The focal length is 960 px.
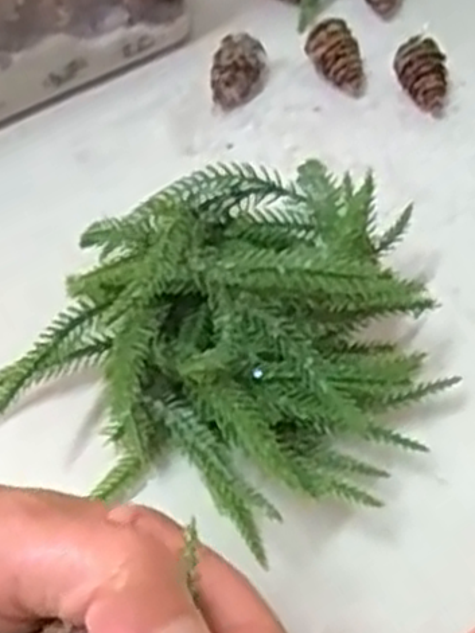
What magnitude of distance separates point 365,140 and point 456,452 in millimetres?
163

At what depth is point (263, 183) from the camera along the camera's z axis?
35.3 cm

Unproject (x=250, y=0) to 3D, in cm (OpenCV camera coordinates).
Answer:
(0.7, -15.9, 50.3)

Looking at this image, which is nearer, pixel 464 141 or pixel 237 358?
pixel 237 358

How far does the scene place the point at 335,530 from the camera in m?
0.34

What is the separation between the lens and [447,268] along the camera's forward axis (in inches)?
15.99

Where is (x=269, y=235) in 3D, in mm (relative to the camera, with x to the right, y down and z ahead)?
(12, -30, 362)

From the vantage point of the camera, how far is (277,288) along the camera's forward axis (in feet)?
1.03

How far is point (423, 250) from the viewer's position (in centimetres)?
40.8

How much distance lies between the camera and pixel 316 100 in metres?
0.46

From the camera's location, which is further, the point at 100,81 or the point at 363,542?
the point at 100,81

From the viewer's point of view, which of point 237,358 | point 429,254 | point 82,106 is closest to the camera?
point 237,358

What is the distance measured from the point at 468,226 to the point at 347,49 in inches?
4.13

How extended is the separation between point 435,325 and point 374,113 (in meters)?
0.12

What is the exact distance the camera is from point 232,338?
1.082 ft

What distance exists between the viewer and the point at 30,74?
447 millimetres

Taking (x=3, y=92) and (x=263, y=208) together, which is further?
(x=3, y=92)

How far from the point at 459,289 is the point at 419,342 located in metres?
0.04

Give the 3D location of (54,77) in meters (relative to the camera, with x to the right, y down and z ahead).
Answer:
(-0.083, -0.109, 0.455)

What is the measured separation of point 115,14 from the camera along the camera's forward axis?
0.46 m

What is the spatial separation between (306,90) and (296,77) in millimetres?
11

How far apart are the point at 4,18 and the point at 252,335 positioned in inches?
7.40

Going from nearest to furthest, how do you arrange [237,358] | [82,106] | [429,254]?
[237,358]
[429,254]
[82,106]
